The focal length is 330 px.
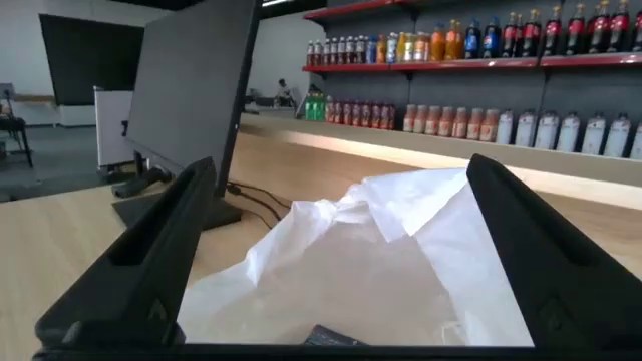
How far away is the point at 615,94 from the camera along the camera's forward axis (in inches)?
58.06

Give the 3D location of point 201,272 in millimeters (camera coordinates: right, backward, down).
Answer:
(-177, -487, 137)

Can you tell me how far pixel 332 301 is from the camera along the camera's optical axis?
1.119 feet

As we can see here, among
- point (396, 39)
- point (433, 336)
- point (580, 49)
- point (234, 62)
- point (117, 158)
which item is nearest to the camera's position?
point (433, 336)

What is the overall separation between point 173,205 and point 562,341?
104mm

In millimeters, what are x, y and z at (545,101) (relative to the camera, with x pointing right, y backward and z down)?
(1129, -1648, -395)

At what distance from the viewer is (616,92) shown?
57.93 inches

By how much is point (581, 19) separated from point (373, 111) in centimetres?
111.6

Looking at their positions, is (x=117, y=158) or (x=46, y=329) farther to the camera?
(x=117, y=158)

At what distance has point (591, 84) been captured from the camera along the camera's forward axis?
1.525 m

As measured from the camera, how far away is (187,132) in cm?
52.6

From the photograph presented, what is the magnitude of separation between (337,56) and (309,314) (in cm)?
210.5

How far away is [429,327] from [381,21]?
2107 millimetres

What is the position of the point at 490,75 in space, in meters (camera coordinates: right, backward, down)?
(0.924, -1.791, -0.571)

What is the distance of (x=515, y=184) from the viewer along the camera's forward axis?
4.02 inches

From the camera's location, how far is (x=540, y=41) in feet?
5.188

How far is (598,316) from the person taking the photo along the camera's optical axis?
65 millimetres

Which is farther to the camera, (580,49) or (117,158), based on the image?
(580,49)

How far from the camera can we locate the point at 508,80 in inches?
68.56

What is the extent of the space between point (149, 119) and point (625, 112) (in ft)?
6.195

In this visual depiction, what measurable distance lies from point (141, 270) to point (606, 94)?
1.998m

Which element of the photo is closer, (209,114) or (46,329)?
(46,329)

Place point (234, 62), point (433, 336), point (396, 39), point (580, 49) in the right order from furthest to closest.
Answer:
1. point (396, 39)
2. point (580, 49)
3. point (234, 62)
4. point (433, 336)
